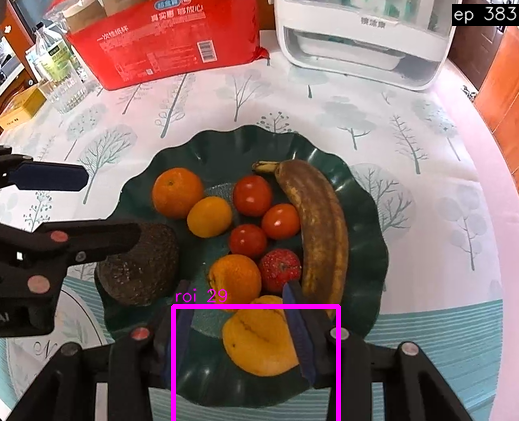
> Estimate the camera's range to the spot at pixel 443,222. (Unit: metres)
0.206 m
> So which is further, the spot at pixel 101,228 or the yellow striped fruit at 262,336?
the yellow striped fruit at 262,336
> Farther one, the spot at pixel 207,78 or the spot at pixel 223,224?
the spot at pixel 207,78
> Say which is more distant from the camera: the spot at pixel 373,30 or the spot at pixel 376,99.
the spot at pixel 376,99
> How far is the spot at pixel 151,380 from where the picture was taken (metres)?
0.057 m
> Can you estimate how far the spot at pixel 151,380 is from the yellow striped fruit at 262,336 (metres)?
0.078 m
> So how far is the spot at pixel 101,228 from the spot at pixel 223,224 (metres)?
0.104 m
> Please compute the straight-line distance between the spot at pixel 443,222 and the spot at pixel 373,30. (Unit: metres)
0.240 m
